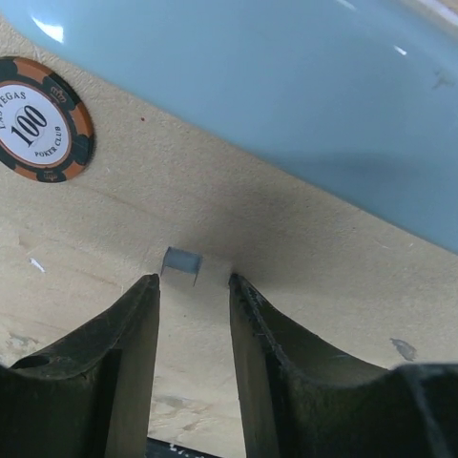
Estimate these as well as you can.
The poker chip sits 0.081 meters from the gripper's fingertips.
